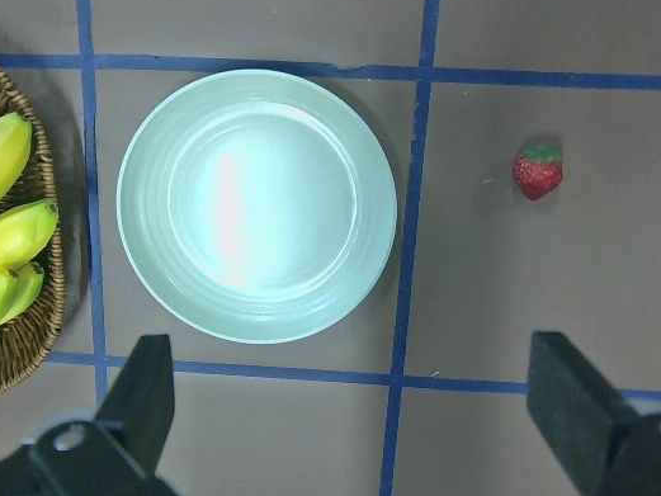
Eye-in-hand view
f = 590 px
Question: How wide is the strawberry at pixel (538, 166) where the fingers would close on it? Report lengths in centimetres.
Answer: 3.2 cm.

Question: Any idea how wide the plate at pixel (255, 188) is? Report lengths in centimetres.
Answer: 19.6 cm.

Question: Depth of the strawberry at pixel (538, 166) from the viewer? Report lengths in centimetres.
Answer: 39.4 cm.

